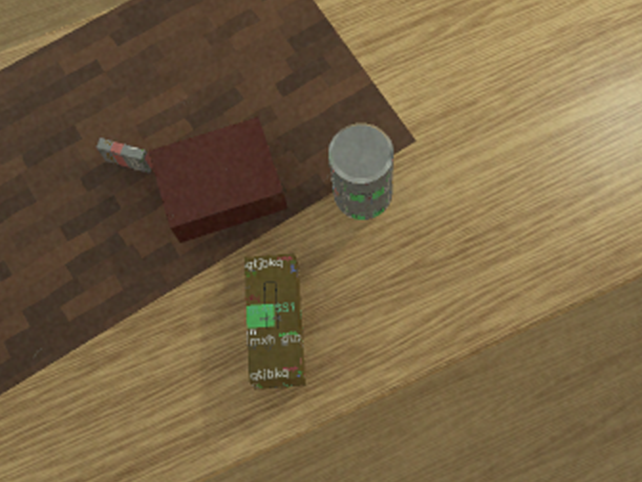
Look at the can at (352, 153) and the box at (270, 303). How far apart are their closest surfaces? 8 centimetres
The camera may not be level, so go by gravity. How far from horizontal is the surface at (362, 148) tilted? 0 deg
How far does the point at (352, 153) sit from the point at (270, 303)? 18 centimetres
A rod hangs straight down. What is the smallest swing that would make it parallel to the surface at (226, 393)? 90 deg
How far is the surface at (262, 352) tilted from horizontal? 0 deg
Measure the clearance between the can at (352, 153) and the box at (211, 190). 5 centimetres
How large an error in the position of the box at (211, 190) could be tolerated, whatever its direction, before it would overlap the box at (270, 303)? 6 centimetres
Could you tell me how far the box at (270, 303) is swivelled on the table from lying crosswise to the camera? 86 deg
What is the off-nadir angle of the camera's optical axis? 18 deg
